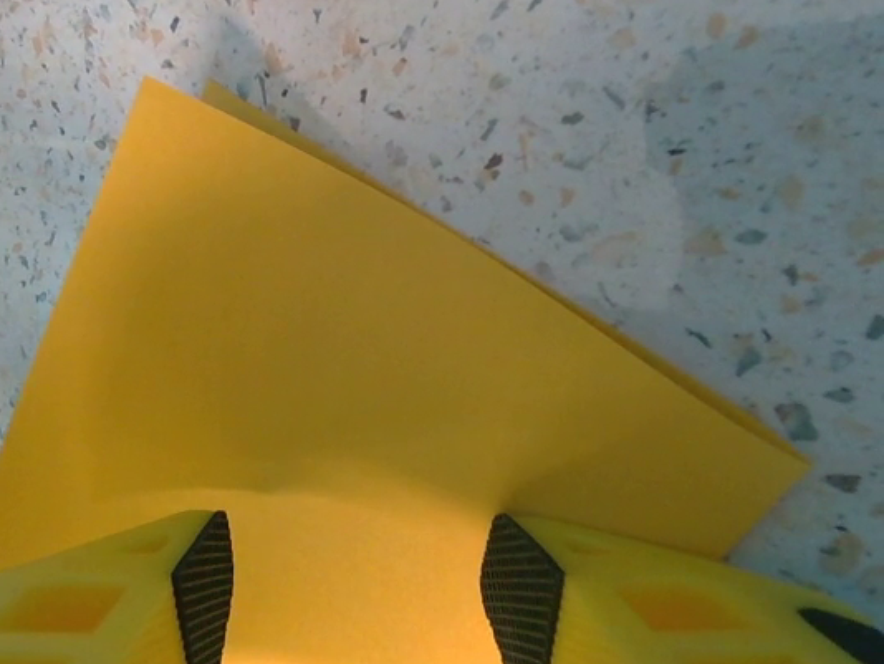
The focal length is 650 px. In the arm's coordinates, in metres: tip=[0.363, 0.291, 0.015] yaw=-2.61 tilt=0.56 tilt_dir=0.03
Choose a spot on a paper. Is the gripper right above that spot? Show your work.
Paper: pixel (275, 348)
Spot straight below the gripper: (388, 519)
Error right in the image ~ -0.020 m
Error up in the image ~ 0.025 m
Image right, in the arm's axes = (cos(yaw), sin(yaw)) = (cos(-2.61), sin(-2.61)) = (-0.862, -0.507)
Image up, in the arm's axes = (-sin(yaw), cos(yaw)) = (0.507, -0.862)
Move = error right * image right + error up * image up = -0.020 * (-0.862, -0.507) + 0.025 * (0.507, -0.862) = (0.030, -0.011) m
Target = tip + move = (0.363, 0.291) + (0.030, -0.011) = (0.393, 0.280) m
Length of the move = sqrt(0.030**2 + (-0.011)**2) = 0.032 m
Lined up (within 0.02 m)? 0.032 >= 0.02, so no
